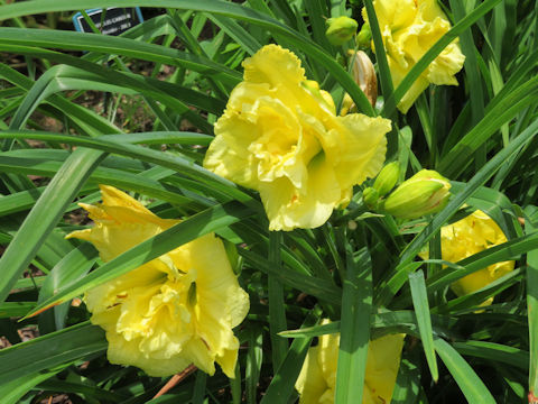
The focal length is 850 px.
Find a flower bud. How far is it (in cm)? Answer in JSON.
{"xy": [418, 195], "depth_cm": 55.7}
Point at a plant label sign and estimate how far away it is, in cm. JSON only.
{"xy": [109, 19], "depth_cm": 101.4}
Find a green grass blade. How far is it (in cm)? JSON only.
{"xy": [152, 249], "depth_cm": 54.9}
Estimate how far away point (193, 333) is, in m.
0.581
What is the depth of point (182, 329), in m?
0.579
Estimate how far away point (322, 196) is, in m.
0.550
